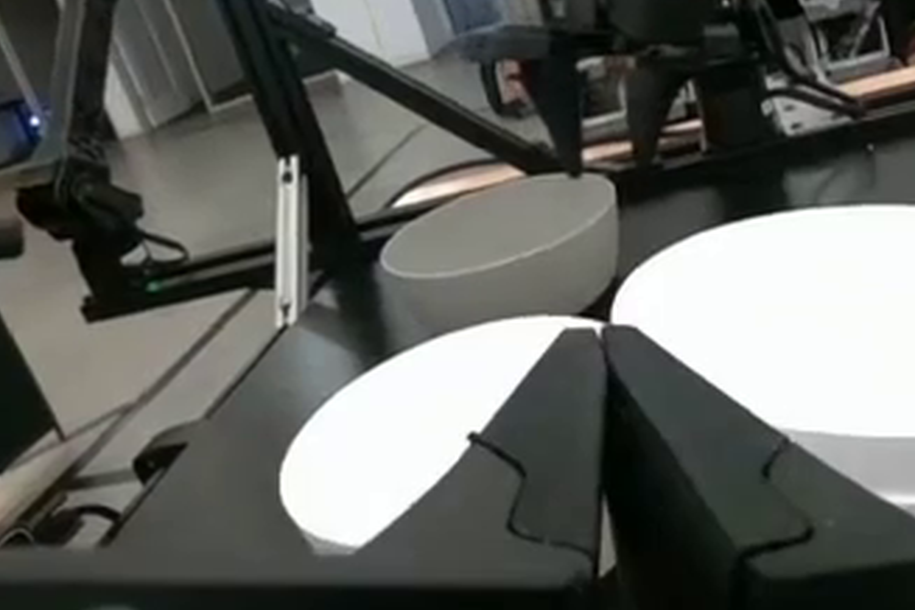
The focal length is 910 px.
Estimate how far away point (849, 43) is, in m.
2.796
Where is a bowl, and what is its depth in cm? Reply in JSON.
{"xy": [519, 261], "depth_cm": 54.6}
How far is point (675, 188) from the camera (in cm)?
77.4
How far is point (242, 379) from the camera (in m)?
0.671
